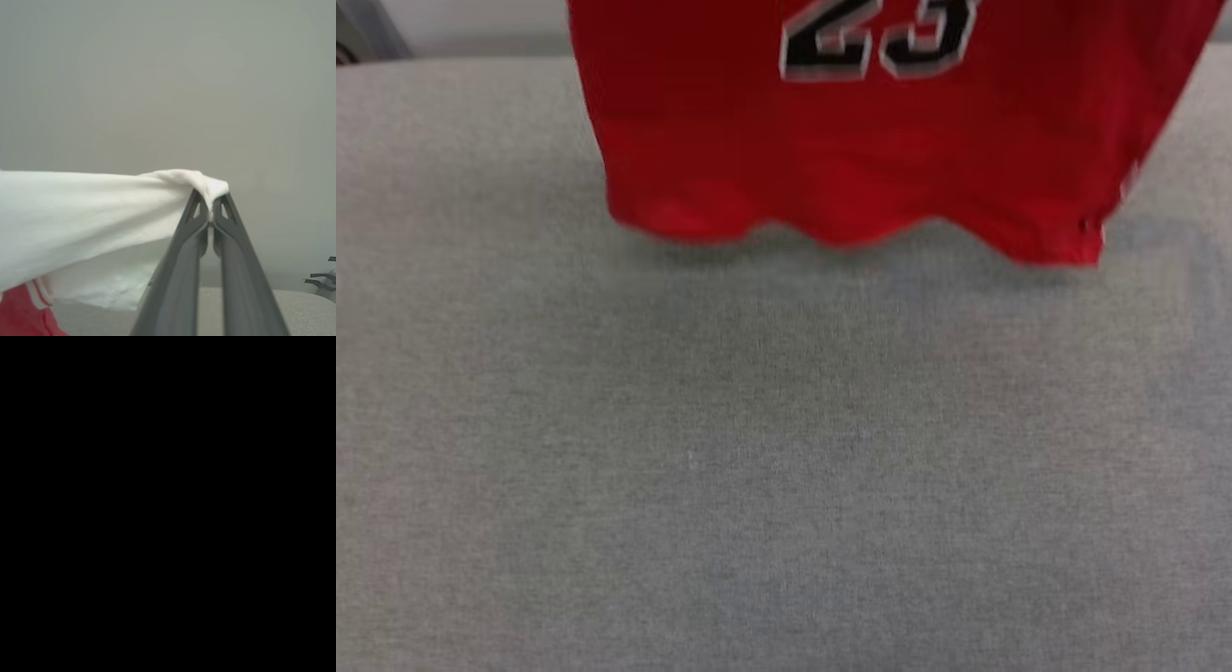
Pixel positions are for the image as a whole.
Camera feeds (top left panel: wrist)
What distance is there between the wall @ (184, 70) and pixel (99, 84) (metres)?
0.150
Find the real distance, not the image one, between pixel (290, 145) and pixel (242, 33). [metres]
0.209
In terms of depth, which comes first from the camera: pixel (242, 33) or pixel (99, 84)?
pixel (242, 33)
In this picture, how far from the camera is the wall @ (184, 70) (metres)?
0.375
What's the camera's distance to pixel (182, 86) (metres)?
0.388
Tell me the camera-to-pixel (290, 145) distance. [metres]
0.396
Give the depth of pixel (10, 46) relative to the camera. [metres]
0.402
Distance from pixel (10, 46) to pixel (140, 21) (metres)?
0.225
